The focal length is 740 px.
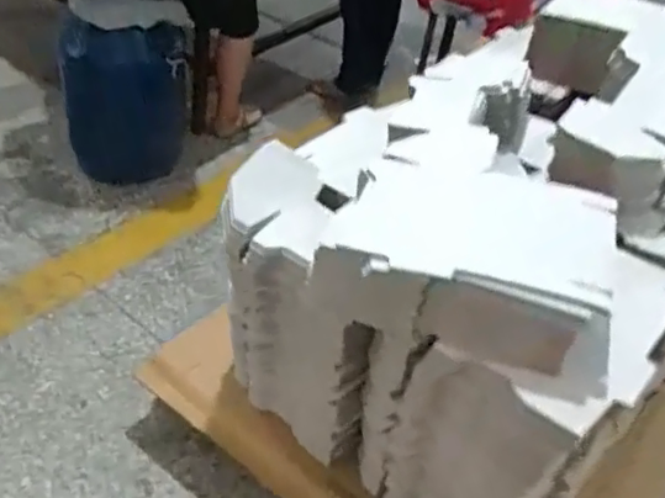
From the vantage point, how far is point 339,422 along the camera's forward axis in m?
1.333

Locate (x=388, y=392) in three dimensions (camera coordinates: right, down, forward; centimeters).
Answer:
(8.7, 23.6, 121.6)

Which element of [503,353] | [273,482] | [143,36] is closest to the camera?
[503,353]

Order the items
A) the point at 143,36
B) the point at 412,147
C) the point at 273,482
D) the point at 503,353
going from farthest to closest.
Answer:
the point at 143,36
the point at 273,482
the point at 412,147
the point at 503,353

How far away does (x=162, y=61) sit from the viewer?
223.4 centimetres

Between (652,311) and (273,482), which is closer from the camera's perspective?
(652,311)

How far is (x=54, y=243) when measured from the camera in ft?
6.437

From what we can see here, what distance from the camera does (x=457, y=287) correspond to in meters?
1.022

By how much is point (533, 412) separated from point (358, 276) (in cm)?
29.8

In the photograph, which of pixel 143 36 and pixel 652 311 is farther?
pixel 143 36

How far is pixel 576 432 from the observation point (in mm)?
1019

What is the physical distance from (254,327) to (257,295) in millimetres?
85

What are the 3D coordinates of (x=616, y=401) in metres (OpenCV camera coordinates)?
(0.364, 0.201, 1.013)

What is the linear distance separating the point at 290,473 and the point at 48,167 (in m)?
1.387

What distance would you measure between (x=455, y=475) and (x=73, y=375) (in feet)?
3.009

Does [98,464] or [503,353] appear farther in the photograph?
[98,464]

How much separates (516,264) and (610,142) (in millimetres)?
324

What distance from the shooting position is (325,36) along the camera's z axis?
2554mm

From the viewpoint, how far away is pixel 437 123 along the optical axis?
4.301 ft

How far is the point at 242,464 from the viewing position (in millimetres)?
1471

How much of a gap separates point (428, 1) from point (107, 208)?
1061mm

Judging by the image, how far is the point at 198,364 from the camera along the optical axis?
1543mm

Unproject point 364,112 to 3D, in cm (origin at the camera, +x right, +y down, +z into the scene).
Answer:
(5.6, -26.5, 148.4)
